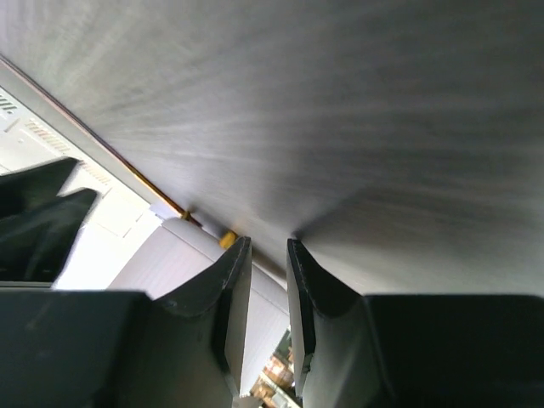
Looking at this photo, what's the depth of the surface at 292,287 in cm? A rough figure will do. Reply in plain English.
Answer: 11 cm from the camera.
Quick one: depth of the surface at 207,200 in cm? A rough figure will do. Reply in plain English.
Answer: 20 cm.
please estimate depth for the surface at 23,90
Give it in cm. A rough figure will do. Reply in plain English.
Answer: It's about 29 cm away.
